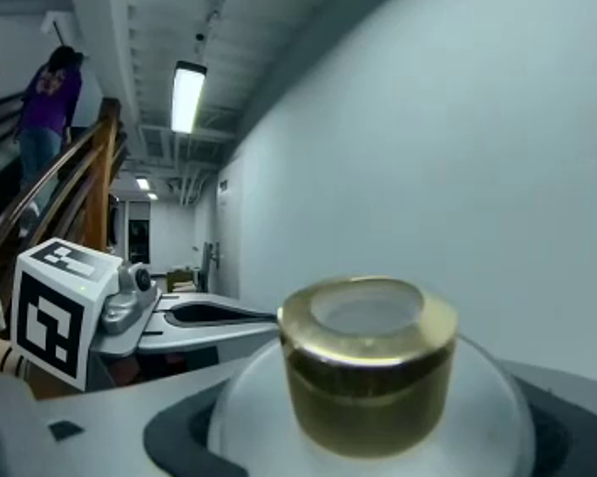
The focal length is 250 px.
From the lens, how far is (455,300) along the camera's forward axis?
533 millimetres

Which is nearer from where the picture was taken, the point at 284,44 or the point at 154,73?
the point at 284,44

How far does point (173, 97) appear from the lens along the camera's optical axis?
5.952 feet

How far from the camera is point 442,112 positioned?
22.02 inches

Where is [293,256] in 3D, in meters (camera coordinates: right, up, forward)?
(-0.029, -0.095, 1.395)

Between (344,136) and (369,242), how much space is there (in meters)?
0.451

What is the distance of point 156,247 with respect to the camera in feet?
20.146

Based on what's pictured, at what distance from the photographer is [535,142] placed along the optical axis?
1.143ft

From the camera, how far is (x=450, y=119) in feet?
1.763

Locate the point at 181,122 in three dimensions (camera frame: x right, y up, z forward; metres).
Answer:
(-1.133, 1.063, 2.312)

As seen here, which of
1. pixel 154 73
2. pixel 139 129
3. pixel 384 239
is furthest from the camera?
pixel 139 129

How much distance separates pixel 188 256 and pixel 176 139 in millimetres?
4000

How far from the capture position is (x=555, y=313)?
317mm

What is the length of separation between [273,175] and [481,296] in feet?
4.795

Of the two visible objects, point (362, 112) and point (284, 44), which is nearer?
point (362, 112)

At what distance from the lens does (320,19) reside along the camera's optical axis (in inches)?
47.57

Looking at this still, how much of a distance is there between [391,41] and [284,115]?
93.0 cm
